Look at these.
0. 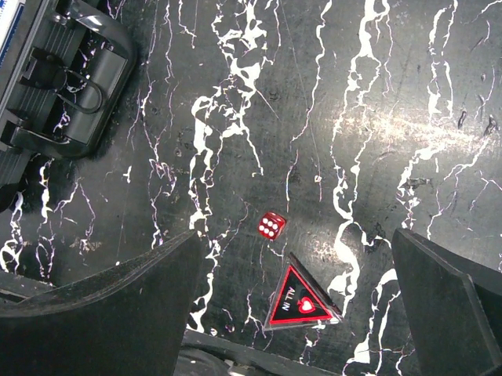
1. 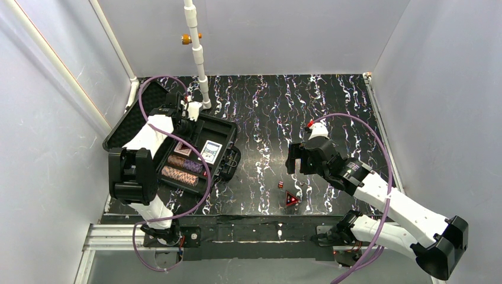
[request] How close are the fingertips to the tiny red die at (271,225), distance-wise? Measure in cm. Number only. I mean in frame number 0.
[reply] 13.2
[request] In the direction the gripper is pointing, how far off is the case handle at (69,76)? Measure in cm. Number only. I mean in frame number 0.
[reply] 20.3
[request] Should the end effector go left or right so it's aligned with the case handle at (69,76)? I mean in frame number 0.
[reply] left
